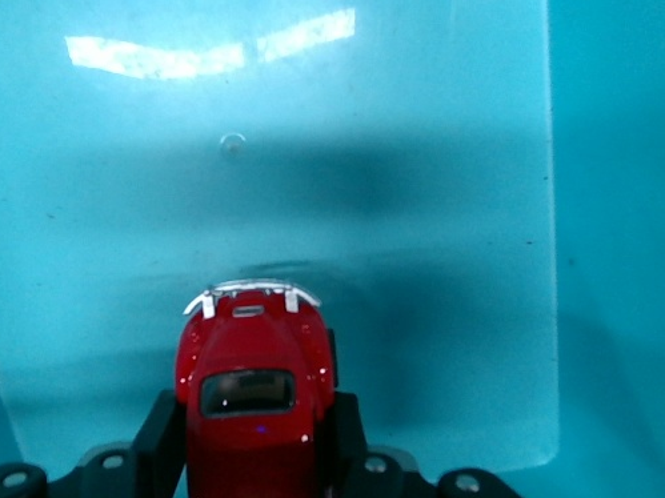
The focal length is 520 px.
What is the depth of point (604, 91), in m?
0.16
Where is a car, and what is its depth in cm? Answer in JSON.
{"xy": [255, 386], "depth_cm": 13.3}
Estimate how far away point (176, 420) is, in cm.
14.7
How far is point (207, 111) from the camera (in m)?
0.18
